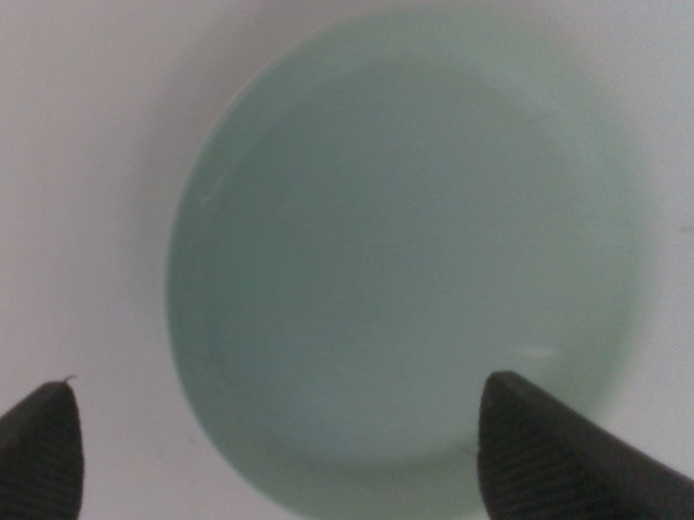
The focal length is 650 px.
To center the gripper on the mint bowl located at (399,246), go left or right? right
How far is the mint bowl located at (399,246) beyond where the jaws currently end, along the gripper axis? 0.128 metres
